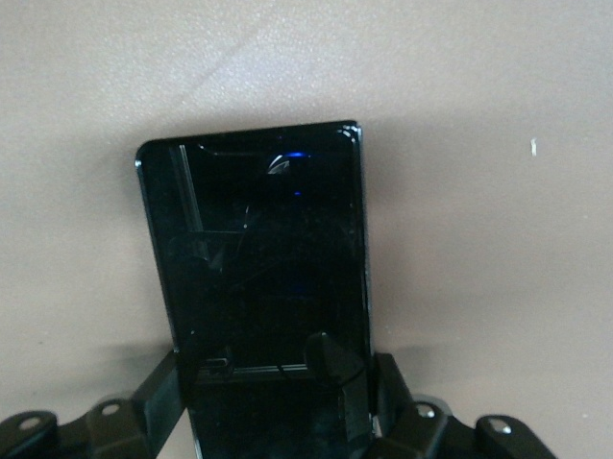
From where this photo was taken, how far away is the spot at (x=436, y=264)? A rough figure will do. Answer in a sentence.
The depth is 14 centimetres.
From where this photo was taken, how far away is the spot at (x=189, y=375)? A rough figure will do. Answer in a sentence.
The depth is 13 centimetres.
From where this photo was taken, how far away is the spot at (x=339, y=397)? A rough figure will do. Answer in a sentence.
The depth is 13 centimetres.
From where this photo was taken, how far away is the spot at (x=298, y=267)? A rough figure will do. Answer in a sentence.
The depth is 12 centimetres.
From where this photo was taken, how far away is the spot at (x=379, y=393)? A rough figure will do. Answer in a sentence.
The depth is 13 centimetres.
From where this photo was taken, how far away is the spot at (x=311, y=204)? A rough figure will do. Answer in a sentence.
The depth is 12 centimetres.
